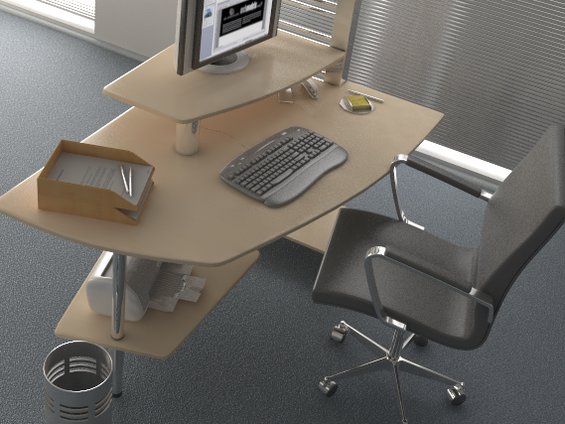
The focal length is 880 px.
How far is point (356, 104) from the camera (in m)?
3.378
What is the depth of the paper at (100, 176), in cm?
272.0
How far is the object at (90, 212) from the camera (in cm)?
274.2
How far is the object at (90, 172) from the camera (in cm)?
271.0
